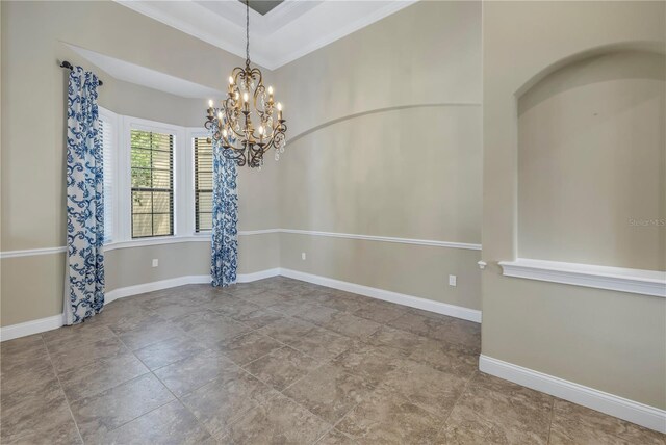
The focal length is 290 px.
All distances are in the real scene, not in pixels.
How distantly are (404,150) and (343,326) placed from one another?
2.47m

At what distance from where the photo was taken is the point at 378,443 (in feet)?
5.74

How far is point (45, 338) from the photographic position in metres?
3.12

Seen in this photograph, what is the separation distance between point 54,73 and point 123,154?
4.32 ft

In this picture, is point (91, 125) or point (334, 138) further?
point (334, 138)

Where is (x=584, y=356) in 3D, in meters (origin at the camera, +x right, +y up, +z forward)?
(1.79, -0.95, 2.07)

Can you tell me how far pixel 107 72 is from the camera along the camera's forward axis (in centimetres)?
414

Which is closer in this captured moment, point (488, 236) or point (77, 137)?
point (488, 236)

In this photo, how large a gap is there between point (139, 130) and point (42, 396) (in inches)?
151

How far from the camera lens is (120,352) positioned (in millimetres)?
2814

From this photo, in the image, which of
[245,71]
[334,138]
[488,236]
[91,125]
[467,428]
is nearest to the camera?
[467,428]

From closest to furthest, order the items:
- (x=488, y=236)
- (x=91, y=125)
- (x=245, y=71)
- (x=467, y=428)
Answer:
(x=467, y=428) → (x=488, y=236) → (x=245, y=71) → (x=91, y=125)

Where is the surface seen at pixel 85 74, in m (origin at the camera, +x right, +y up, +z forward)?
(-3.04, 1.82, 3.57)

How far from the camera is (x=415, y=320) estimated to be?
3572 millimetres

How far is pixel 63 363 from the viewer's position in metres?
2.63

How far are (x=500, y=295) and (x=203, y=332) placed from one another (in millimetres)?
3051

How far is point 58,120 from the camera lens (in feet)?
11.2

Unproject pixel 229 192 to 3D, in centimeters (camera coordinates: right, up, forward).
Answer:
(-176, 51, 494)

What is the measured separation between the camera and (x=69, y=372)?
97.8 inches

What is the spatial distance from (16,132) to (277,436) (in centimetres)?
402

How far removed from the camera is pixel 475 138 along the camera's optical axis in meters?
3.41

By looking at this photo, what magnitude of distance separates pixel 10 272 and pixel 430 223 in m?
4.82

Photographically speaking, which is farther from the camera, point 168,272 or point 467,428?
point 168,272
